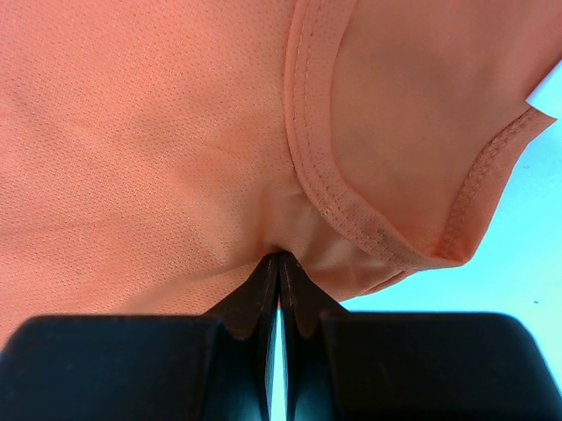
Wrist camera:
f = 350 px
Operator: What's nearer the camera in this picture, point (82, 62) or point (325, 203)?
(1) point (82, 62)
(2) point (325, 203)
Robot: (1)
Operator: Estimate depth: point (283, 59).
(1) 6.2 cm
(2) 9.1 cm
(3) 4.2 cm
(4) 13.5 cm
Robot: (2)
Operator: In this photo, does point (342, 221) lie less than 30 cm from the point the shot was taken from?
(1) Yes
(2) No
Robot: (1)
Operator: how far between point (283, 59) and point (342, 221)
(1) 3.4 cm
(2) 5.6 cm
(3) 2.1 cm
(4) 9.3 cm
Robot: (2)
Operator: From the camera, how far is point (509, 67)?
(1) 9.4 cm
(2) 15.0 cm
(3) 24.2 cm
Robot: (1)
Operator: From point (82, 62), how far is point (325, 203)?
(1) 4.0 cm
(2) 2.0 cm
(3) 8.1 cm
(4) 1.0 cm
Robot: (3)
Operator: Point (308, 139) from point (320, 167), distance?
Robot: 1.1 cm
